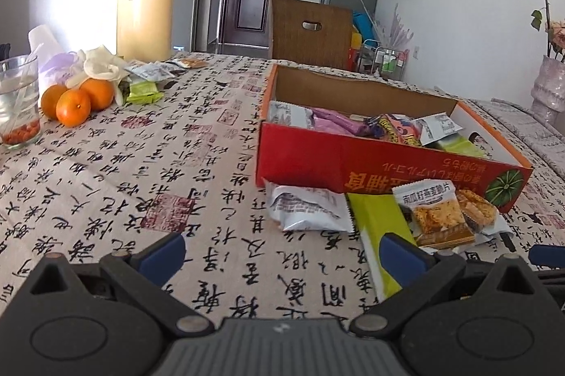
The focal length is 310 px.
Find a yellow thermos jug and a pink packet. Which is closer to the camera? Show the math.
Yellow thermos jug: at (143, 38), depth ≈ 59.2 cm
Pink packet: at (322, 114), depth ≈ 38.5 cm
Compare the depths: 38.5 < 59.2
Answer: pink packet
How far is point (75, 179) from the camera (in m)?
0.257
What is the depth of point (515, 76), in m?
0.954
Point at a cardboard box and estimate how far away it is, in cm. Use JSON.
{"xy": [293, 156], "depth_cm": 27.4}
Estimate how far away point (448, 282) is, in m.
0.072
